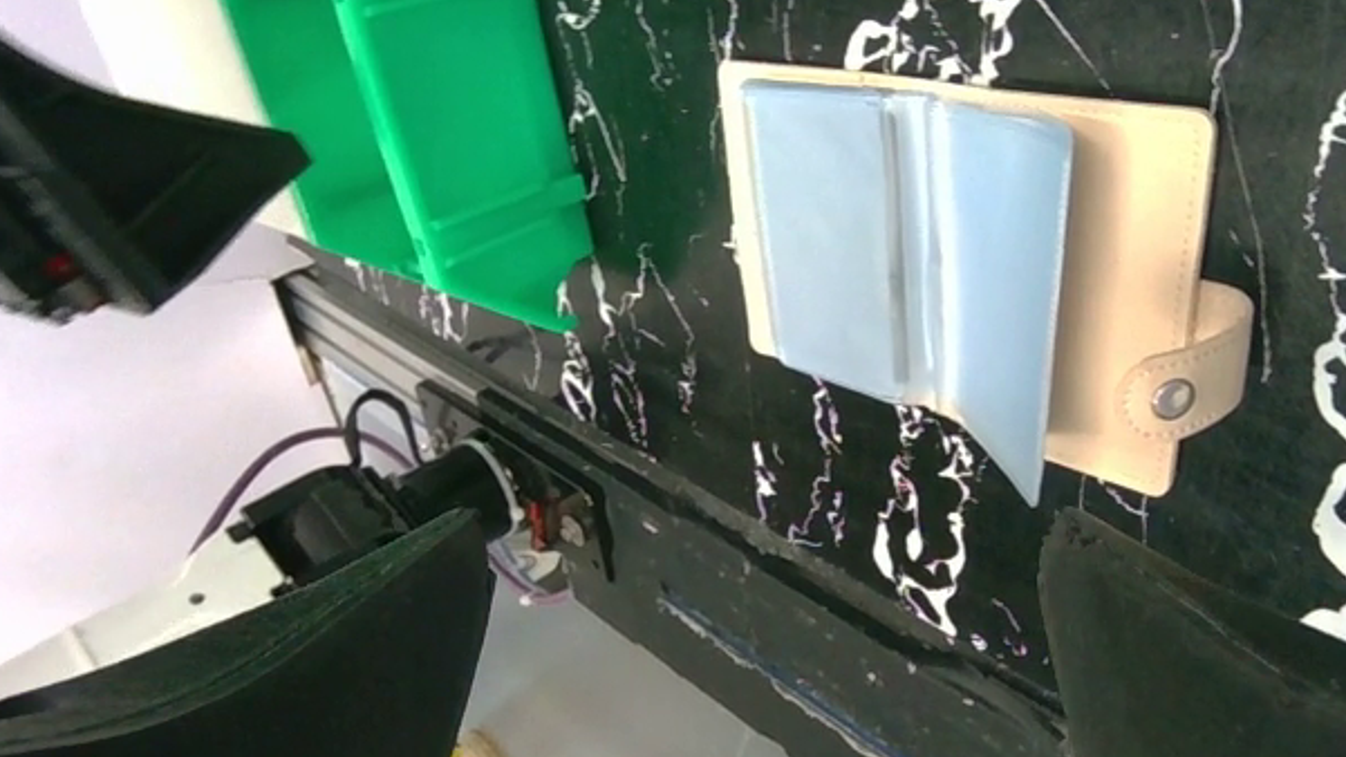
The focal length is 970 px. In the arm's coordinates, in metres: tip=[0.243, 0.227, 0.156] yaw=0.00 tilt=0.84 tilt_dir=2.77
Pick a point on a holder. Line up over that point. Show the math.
Holder: pixel (1136, 213)
Where the gripper would land: (1178, 256)
Gap right in the image ~ -0.012 m
Gap up in the image ~ 0.007 m
Image right, in the arm's axes = (cos(yaw), sin(yaw)) = (cos(0.00), sin(0.00)) = (1.000, 0.000)
Image up, in the arm's axes = (-sin(yaw), cos(yaw)) = (0.000, 1.000)
Move = gap right * image right + gap up * image up = -0.012 * (1.000, 0.000) + 0.007 * (0.000, 1.000) = (-0.012, 0.007) m
Goal = tip + move = (0.243, 0.227) + (-0.012, 0.007) = (0.231, 0.234) m
Length of the move = sqrt((-0.012)**2 + 0.007**2) = 0.014 m
Lined up already (within 0.02 m)? 0.014 < 0.02, so yes
